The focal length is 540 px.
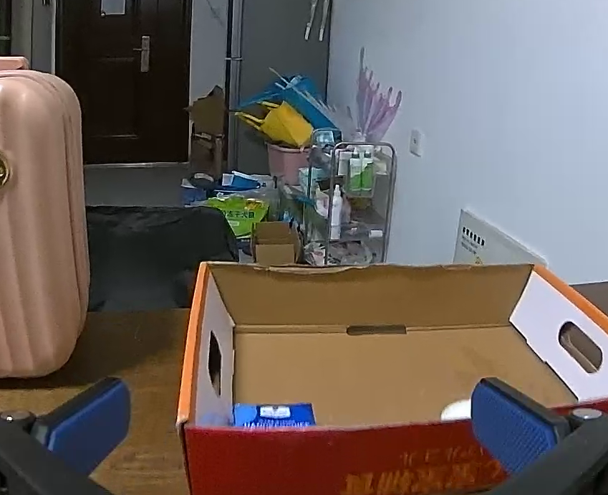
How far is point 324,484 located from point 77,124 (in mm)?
344

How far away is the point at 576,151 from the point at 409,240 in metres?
0.929

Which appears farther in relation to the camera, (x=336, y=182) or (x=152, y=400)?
(x=336, y=182)

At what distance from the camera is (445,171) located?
1671 mm

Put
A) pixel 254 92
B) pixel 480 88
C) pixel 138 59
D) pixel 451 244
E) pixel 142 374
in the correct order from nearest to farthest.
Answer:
pixel 142 374, pixel 480 88, pixel 451 244, pixel 254 92, pixel 138 59

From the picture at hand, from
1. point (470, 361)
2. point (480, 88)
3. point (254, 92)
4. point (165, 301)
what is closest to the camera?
point (470, 361)

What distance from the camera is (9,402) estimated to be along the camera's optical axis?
1.181 feet

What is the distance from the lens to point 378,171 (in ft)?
6.583

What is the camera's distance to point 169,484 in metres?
0.306

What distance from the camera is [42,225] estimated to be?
1.116 ft

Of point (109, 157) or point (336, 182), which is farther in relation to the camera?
point (109, 157)

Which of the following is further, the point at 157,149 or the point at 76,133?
the point at 157,149

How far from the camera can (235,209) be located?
2.638 meters

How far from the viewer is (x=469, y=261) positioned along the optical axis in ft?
4.923

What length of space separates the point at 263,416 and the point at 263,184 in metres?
2.522

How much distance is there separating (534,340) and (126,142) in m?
4.498

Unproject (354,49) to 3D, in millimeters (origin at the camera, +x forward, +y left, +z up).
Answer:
(2459, -245, 950)

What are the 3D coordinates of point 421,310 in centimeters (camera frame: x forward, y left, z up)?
(50.9, -11.4, -6.0)

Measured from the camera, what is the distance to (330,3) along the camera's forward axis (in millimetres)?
2782

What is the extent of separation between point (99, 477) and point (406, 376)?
10.26 inches

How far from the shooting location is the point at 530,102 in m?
1.216

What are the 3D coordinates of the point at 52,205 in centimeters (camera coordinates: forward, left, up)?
(34.6, 17.6, 3.0)

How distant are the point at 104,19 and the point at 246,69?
2.100 m
